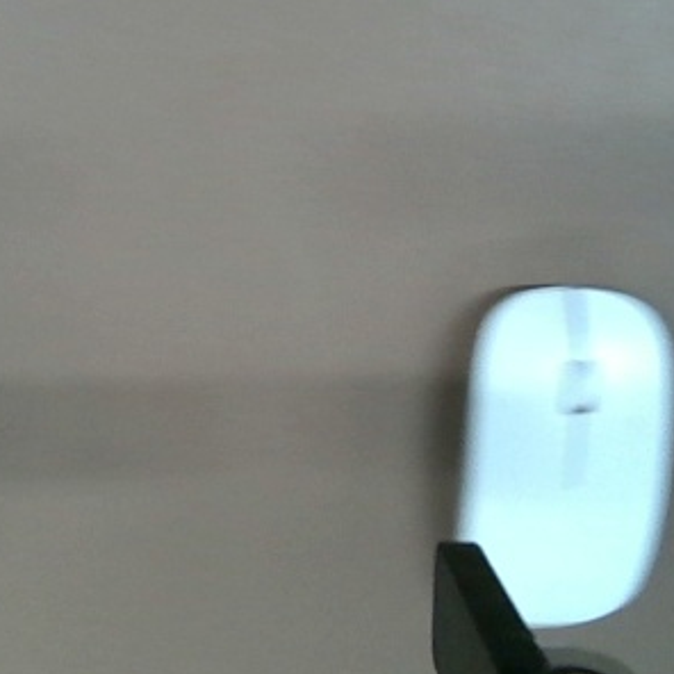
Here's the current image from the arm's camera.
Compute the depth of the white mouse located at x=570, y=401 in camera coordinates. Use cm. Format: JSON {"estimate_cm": 25.9}
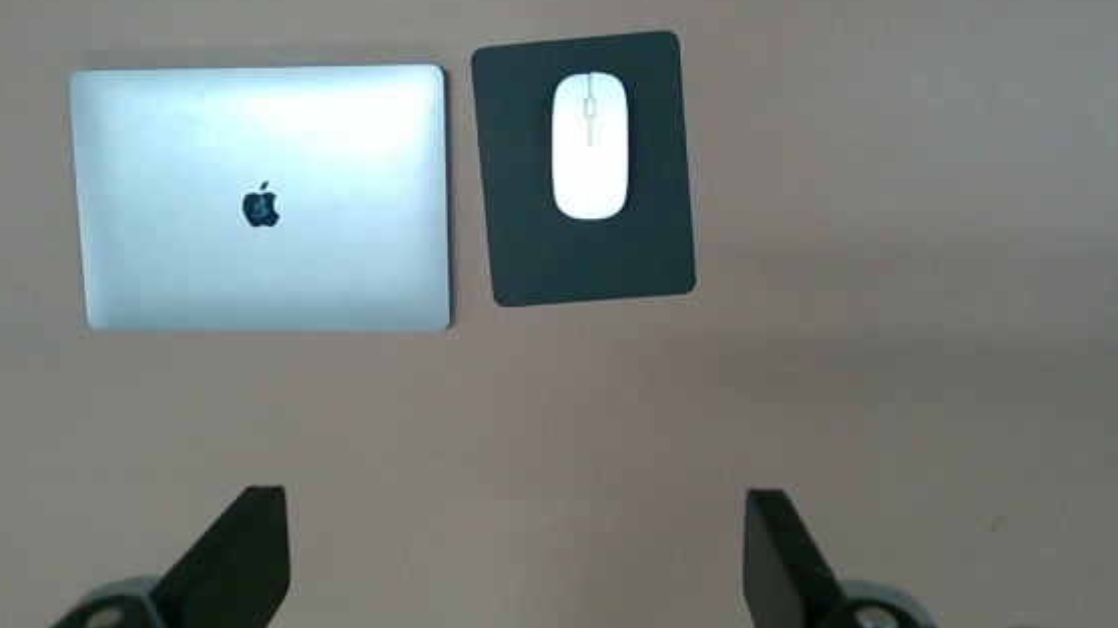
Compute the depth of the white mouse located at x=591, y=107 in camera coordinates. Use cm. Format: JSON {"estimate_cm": 60.0}
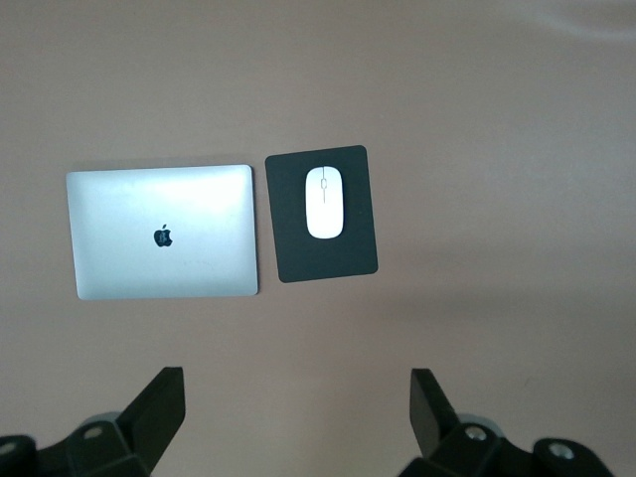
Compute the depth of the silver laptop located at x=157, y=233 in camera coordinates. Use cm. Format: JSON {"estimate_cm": 62.7}
